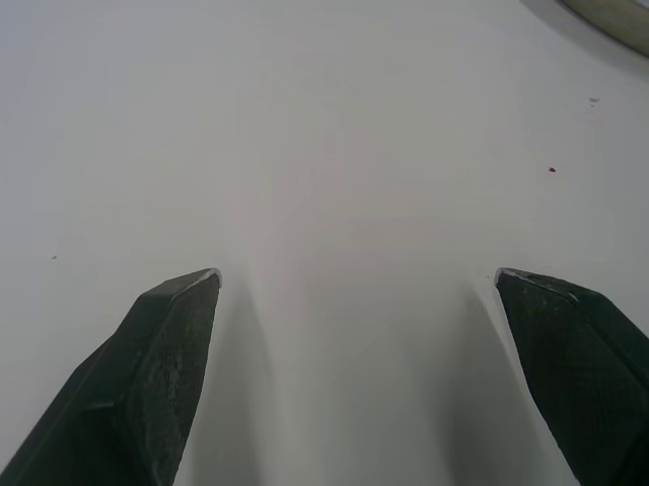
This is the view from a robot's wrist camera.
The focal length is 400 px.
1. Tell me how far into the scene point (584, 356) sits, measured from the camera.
Point (584, 356) lies at roughly 6.8 centimeters from the camera.
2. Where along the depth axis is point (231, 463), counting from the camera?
From the viewpoint of this photo, point (231, 463) is 9.3 centimeters away.
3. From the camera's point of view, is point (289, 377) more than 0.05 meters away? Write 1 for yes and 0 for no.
1
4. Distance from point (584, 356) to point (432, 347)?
Taking depth into account, point (432, 347) and point (584, 356) are 4.0 centimeters apart.
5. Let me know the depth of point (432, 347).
The distance between the lens and point (432, 347) is 10.3 centimeters.
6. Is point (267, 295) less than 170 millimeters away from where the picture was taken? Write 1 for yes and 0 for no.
1
